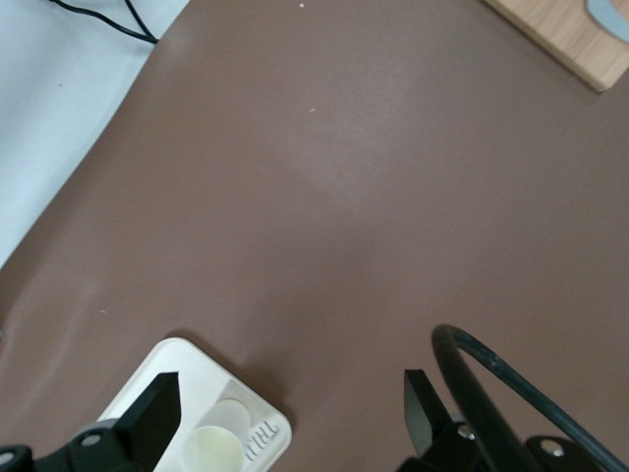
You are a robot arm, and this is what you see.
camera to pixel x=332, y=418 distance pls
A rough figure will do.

51 cm from the camera.

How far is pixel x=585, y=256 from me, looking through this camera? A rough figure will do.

Its depth is about 48 cm.

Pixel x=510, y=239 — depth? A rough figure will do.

I'd estimate 48 cm.

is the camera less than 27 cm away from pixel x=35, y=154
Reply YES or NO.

NO

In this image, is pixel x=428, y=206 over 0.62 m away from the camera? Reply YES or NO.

NO

